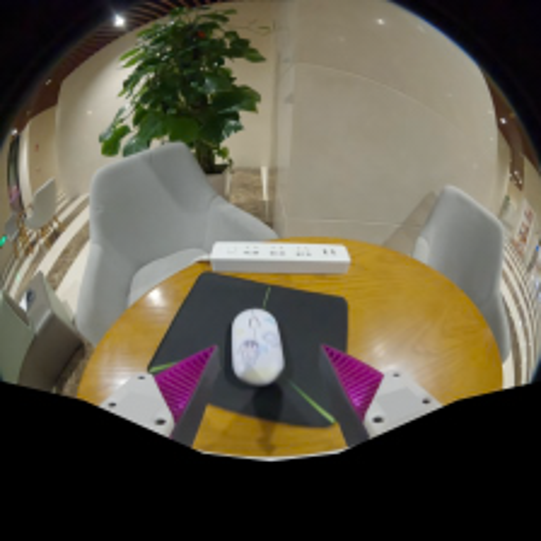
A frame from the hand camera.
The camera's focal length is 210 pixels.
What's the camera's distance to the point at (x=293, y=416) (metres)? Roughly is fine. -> 0.19m
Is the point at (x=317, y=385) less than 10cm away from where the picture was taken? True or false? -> false
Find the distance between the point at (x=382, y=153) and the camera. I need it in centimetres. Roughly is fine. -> 63cm
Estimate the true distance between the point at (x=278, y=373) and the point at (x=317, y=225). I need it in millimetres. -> 732mm
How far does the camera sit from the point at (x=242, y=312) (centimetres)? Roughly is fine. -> 28cm
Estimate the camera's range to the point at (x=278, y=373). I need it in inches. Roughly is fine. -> 8in
